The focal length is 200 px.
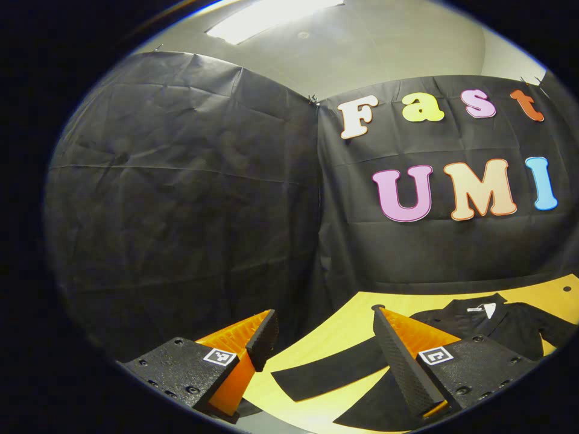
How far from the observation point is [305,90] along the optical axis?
1.20 metres

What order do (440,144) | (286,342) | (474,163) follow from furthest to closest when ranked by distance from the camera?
(286,342)
(440,144)
(474,163)

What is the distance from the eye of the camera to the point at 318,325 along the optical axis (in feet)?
2.97

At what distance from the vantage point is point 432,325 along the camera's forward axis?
13.11 inches

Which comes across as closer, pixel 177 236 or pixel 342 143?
pixel 177 236

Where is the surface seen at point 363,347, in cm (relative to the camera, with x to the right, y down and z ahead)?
(17.0, 38.7, 35.6)

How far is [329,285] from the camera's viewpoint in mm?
990

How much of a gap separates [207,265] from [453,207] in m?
1.01

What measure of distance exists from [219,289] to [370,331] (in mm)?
525

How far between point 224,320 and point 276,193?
0.65 metres

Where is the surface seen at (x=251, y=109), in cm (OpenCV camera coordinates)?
(-21.7, -59.2, 79.1)

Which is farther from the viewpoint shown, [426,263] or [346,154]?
[346,154]

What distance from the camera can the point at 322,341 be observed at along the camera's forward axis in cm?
43.5

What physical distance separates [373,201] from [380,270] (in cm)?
41.2

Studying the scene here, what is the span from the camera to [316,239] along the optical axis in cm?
101.2

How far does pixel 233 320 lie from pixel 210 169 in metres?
0.64

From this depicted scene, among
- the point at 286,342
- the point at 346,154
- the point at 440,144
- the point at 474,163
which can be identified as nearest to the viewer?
the point at 474,163

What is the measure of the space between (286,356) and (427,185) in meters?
0.93

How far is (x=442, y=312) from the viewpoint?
1.213 feet

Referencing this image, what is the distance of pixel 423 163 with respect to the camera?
0.69 m

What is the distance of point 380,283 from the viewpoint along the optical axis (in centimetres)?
85.7

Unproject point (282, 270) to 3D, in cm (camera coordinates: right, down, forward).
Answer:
(-3.7, 26.8, 82.1)
